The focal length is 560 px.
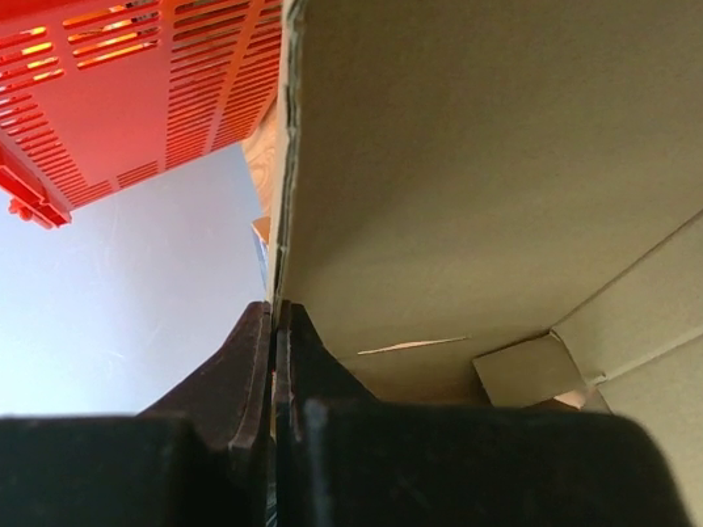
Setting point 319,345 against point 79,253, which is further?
point 79,253

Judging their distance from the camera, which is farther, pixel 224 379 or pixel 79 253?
pixel 79 253

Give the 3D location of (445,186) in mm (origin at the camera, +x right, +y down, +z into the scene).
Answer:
(22, -19, 142)

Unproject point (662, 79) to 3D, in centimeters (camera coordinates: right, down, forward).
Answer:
(6.7, -4.0, 13.1)

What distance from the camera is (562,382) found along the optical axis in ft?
0.87

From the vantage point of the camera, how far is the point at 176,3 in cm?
23.7

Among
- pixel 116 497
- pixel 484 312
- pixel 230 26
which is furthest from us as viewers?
pixel 230 26

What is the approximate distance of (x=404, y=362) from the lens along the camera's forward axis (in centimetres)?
25.7

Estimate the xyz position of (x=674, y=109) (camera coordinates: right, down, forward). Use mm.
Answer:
(74, -36, 141)

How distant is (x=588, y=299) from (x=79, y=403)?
0.65 meters

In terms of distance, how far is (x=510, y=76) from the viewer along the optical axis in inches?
4.50

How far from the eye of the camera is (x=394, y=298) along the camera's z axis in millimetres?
194

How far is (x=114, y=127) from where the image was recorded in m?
0.37

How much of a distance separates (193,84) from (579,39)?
0.30 m

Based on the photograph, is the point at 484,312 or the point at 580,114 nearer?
the point at 580,114

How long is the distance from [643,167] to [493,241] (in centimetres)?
4.3

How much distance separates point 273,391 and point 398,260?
87mm

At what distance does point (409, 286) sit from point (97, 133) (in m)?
0.27

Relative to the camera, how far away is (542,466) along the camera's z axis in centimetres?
3.4

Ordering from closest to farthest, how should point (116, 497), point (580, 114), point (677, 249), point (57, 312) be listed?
point (116, 497), point (580, 114), point (677, 249), point (57, 312)

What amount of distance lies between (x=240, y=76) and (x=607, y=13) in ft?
1.04

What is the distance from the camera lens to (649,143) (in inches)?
5.92

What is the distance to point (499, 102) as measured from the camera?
12.0 centimetres
